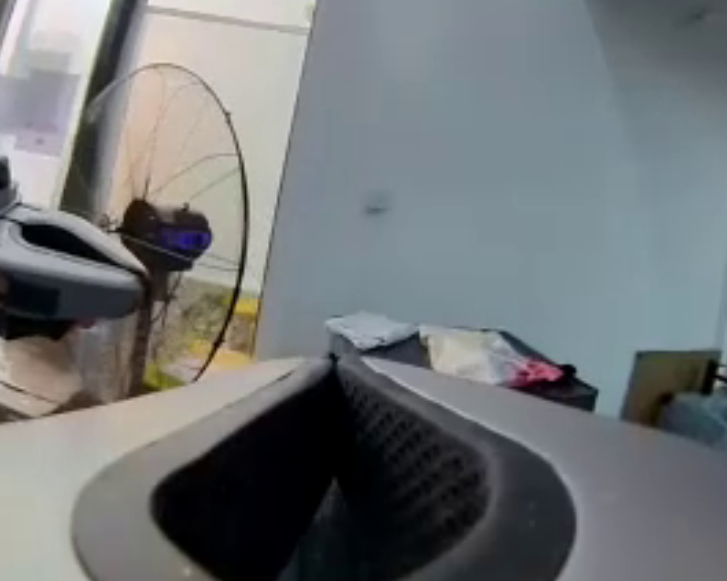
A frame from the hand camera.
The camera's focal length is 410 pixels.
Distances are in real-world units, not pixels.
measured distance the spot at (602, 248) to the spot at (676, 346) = 0.7 metres
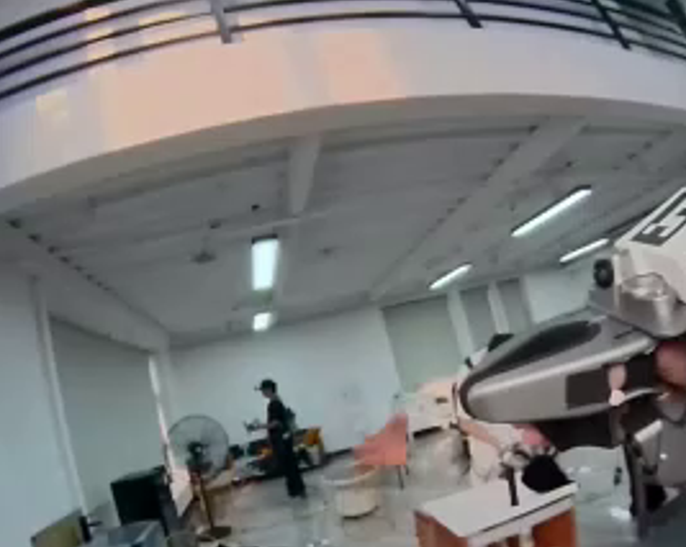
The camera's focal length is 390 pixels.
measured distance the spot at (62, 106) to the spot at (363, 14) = 1.7 metres
